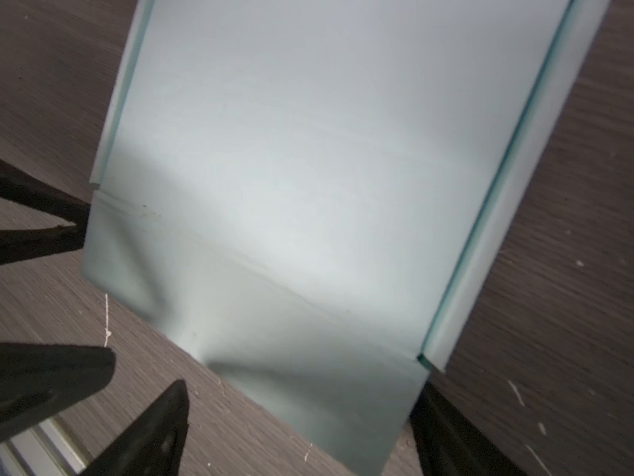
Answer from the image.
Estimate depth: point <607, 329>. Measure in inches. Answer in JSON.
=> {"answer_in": 4.0}
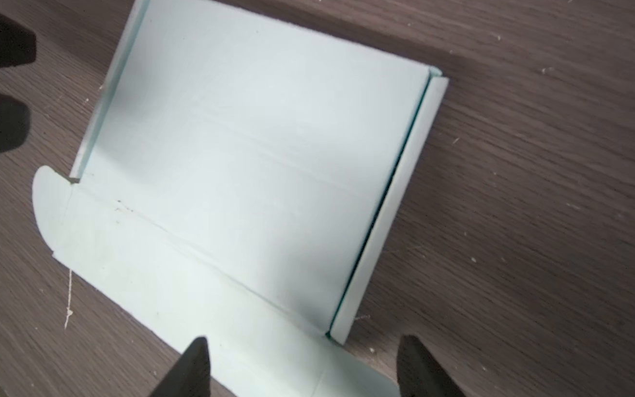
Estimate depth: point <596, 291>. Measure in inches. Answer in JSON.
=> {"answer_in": 5.5}
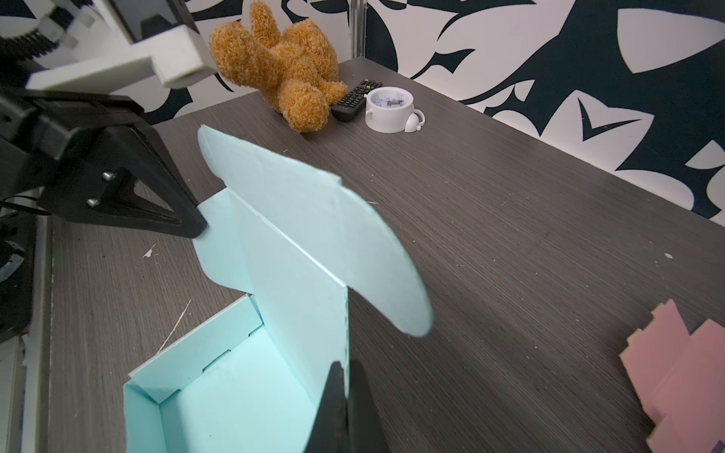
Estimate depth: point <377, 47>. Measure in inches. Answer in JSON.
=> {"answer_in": 27.7}
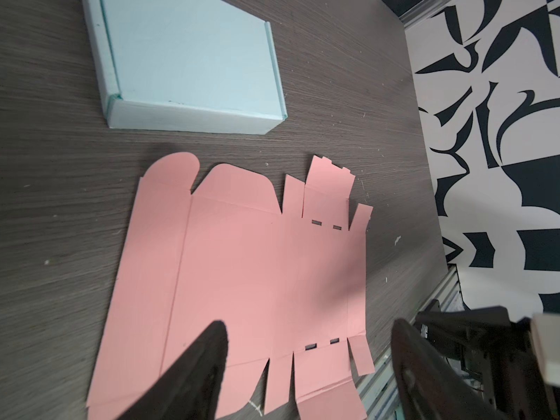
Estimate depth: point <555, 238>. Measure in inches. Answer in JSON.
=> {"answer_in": 19.6}
